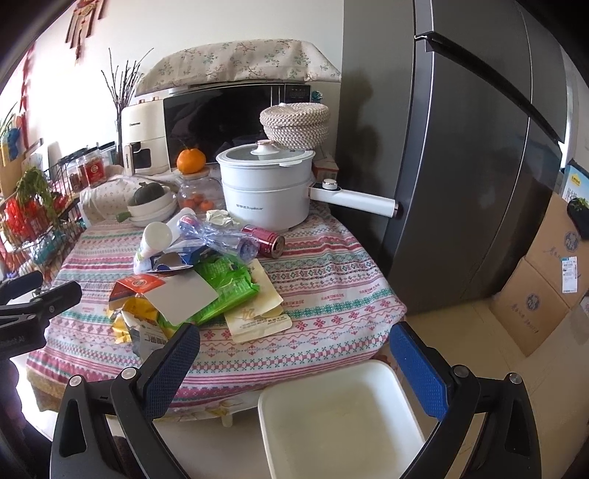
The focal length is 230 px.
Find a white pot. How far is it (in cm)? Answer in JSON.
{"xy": [264, 188], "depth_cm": 45.2}
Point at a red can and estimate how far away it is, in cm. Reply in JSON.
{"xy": [271, 241], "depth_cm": 43.5}
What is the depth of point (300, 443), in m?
0.31
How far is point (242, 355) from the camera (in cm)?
29.3
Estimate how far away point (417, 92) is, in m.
0.32
